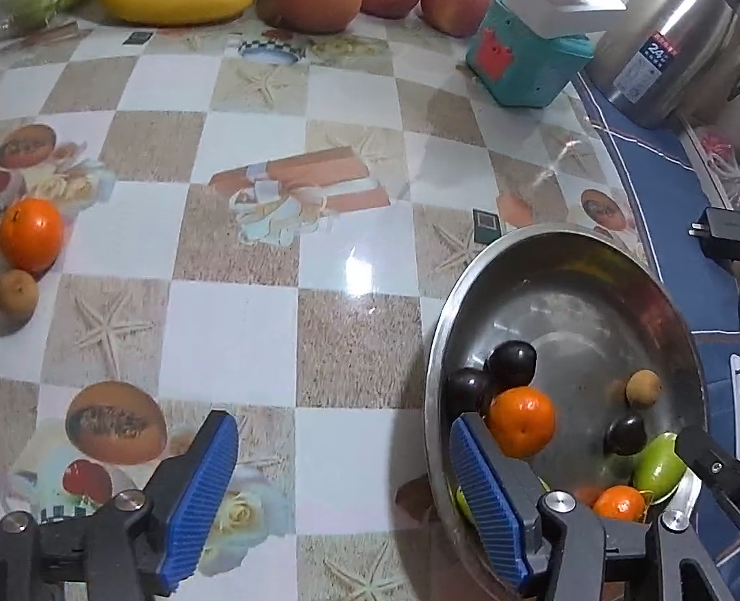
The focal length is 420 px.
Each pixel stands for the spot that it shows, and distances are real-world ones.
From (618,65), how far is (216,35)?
43.3cm

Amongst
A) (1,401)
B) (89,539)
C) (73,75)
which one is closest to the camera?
(89,539)

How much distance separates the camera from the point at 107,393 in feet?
0.557

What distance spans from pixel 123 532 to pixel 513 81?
1.213 ft

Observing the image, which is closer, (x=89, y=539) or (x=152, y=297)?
(x=89, y=539)

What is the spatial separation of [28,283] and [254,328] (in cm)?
12.3

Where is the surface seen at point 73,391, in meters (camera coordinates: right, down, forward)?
(-0.143, 0.044, 0.164)

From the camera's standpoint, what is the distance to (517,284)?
244 millimetres

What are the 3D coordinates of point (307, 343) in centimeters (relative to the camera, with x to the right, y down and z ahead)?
(-3.1, 2.2, 20.7)

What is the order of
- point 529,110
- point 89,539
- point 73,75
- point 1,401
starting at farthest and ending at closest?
point 529,110 > point 73,75 > point 1,401 > point 89,539

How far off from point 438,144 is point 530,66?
0.113m

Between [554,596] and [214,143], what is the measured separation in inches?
10.49

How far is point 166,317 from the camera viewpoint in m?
0.192

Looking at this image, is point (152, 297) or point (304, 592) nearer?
point (304, 592)

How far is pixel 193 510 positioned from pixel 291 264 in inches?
6.21

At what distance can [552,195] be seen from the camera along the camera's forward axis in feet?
0.972

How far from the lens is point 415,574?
17.5cm

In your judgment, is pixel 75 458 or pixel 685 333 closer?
pixel 75 458

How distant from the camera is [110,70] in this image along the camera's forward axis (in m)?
0.237

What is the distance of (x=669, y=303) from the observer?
0.249 metres

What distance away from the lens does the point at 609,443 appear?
0.222 meters

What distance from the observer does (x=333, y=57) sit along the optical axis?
0.962 feet

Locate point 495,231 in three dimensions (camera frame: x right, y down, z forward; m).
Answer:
(0.082, -0.045, 0.264)
